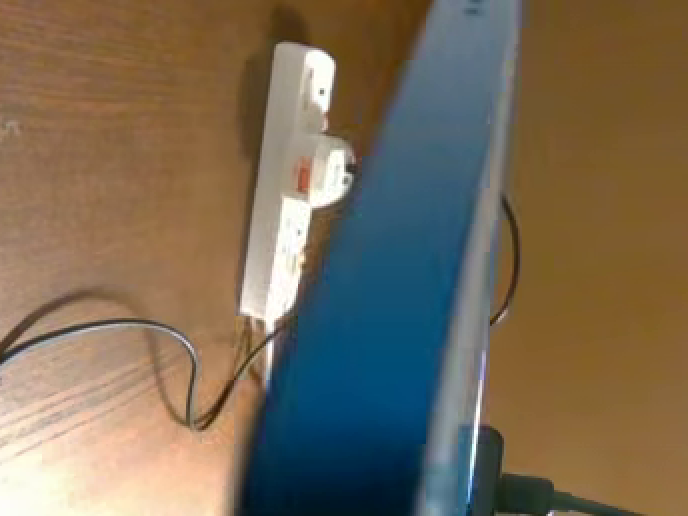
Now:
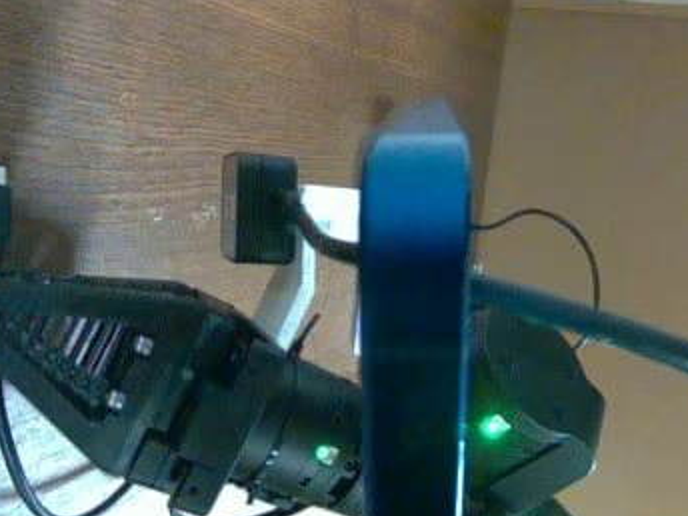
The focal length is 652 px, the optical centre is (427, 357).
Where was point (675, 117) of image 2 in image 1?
[624, 70]
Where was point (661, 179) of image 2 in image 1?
[603, 138]
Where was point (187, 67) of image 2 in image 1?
out of view
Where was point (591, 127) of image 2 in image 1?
[534, 72]
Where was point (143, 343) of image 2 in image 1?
out of view
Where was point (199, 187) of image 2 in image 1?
out of view
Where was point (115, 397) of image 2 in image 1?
out of view
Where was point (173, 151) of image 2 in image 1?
out of view
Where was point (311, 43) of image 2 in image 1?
out of view
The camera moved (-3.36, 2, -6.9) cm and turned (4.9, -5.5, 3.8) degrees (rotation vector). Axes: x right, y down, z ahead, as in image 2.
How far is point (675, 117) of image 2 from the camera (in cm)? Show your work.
Match in image 1: (624, 70)
Lens distortion: small
Without the rotation = (624, 70) rotated by (-4.9, 5.5, -3.8) degrees = (668, 112)
Parallax in x = 668 - 675 = -7 px, too small to triangulate
Depth ≈ 81.9 cm
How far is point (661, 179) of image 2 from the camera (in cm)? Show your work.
Match in image 1: (603, 138)
Lens distortion: small
Without the rotation = (603, 138) rotated by (-4.9, 5.5, -3.8) degrees = (653, 180)
Parallax in x = 653 - 661 = -8 px, too small to triangulate
Depth ≈ 83.9 cm
